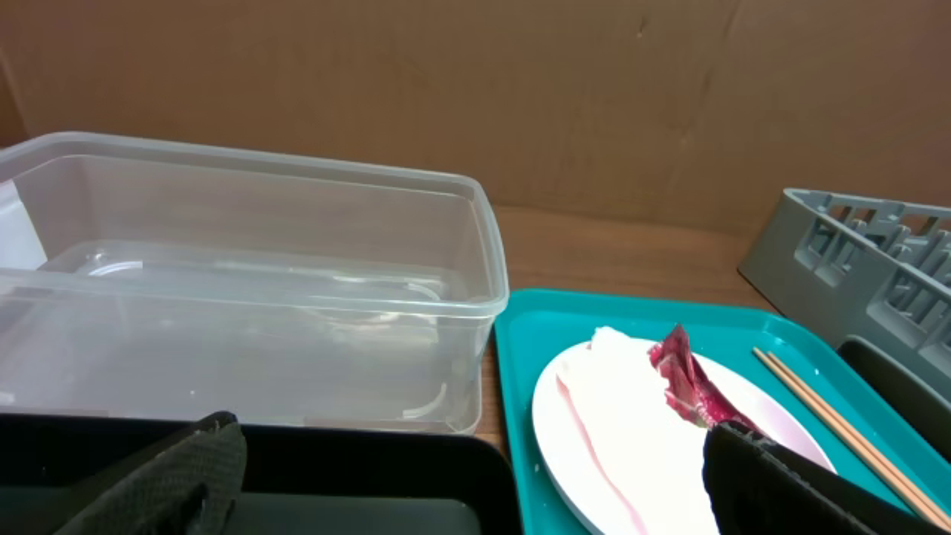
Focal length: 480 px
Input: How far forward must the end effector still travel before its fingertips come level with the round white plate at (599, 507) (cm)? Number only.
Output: 10.8
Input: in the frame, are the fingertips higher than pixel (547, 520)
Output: yes
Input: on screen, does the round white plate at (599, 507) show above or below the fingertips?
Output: below
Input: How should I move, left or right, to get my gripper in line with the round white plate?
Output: right
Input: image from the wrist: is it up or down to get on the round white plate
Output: down
